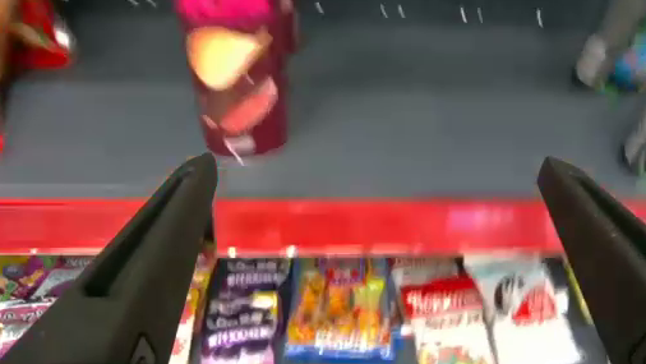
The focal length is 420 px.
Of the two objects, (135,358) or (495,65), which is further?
(495,65)

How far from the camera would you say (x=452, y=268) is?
683 millimetres

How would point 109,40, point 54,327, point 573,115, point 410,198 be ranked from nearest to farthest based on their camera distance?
point 54,327 < point 410,198 < point 573,115 < point 109,40

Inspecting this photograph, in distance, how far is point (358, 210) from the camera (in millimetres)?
288

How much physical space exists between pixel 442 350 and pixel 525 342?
0.130 meters

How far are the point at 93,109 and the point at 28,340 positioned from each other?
1.101 ft

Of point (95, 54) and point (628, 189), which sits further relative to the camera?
point (95, 54)

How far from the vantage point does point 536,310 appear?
2.080 feet

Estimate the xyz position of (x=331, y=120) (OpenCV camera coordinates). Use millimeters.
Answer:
(8, -52, 357)

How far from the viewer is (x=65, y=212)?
294 millimetres

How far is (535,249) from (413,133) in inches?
5.14

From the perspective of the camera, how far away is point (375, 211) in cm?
28.8

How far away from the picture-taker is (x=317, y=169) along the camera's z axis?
0.309m

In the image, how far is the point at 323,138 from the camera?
0.338 meters

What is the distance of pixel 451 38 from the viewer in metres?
0.483

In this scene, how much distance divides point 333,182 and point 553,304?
533 millimetres

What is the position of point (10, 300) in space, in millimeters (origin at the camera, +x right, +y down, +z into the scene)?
(-465, 178, 655)

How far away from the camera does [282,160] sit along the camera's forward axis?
0.315 metres

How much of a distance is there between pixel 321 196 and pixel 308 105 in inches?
4.49

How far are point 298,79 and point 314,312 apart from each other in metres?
0.371

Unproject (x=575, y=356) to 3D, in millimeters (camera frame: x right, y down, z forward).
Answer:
(387, 268, 614)

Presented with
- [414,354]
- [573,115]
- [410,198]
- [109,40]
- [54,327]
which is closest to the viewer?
[54,327]

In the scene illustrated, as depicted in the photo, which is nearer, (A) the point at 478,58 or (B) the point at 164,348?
(B) the point at 164,348
